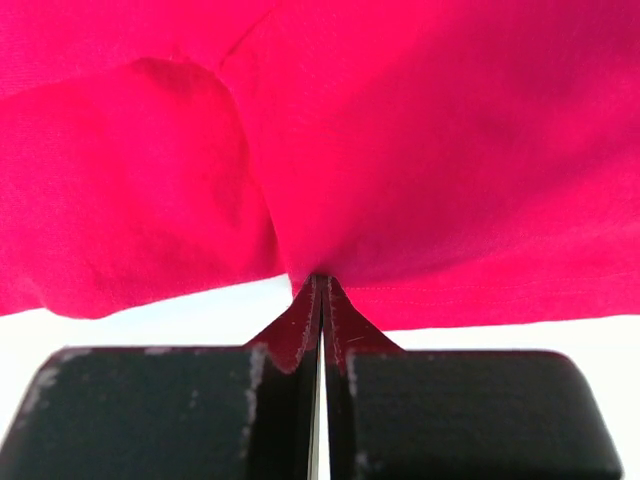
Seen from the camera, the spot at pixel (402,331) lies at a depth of 16.8 centimetres.
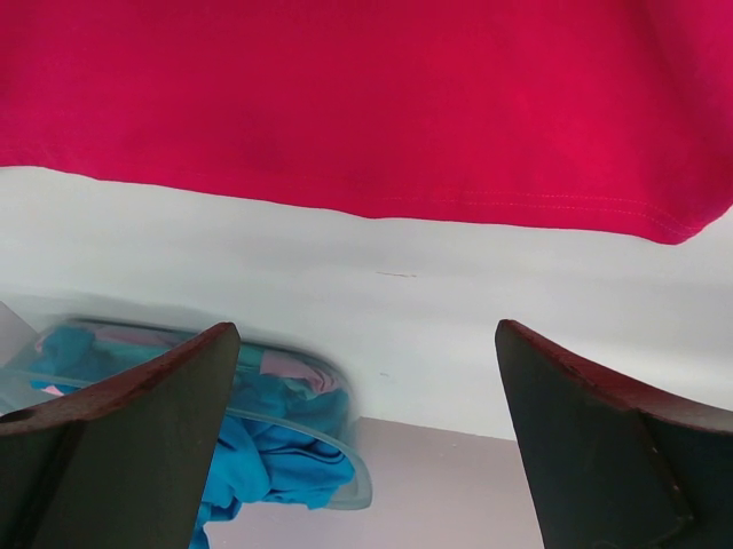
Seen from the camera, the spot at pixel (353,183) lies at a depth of 23.1 centimetres.
